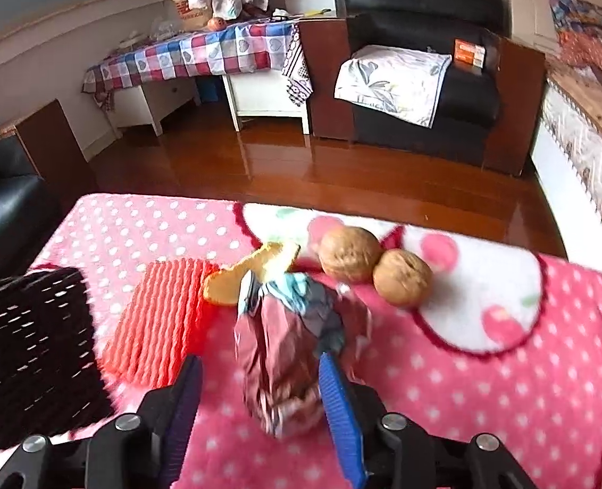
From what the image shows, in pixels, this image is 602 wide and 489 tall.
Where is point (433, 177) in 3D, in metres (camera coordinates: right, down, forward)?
(0.500, -0.255, 1.144)

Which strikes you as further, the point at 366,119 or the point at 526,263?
the point at 366,119

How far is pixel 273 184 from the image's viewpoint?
121.4 centimetres

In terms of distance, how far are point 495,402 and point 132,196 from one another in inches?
13.59

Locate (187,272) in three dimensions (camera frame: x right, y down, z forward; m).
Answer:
(-0.073, 0.017, 0.203)

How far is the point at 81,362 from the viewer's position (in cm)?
12.1

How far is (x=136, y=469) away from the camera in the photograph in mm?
54

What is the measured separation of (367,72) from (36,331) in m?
1.220

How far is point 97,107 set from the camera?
1.574 metres

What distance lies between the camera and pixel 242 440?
0.481 ft

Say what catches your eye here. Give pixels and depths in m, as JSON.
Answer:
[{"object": "wrapper", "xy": [291, 351], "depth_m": 0.143}]

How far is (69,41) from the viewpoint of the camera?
1.216 meters

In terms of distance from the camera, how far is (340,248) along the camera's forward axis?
19.8 cm

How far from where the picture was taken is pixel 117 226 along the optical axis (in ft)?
0.897

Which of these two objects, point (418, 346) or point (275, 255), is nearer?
point (418, 346)

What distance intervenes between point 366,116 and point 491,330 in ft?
3.861

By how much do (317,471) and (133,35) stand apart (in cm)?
225.5

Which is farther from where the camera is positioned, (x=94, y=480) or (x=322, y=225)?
(x=322, y=225)
